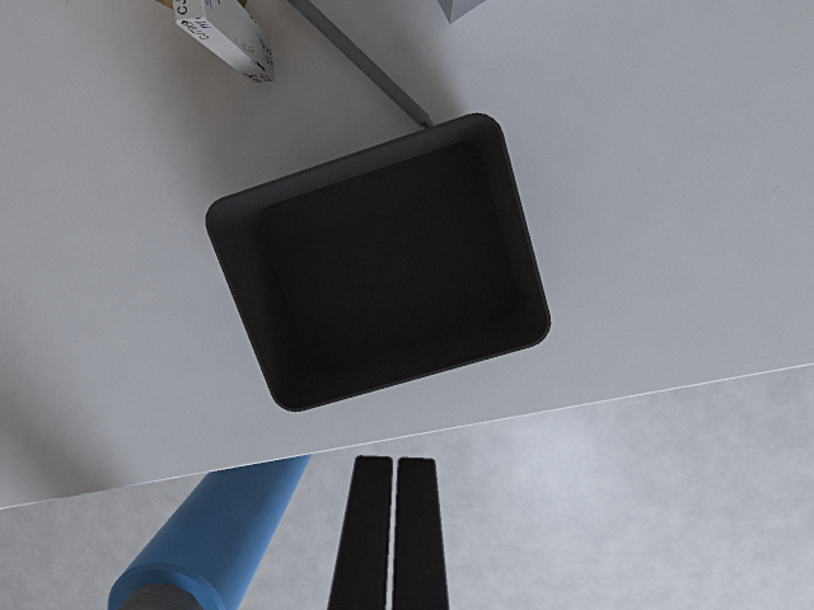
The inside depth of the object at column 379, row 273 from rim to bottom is 7 cm.
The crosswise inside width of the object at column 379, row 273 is 11 cm.
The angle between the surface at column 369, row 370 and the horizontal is 90°.
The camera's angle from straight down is 12°.
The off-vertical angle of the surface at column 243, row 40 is 0°.
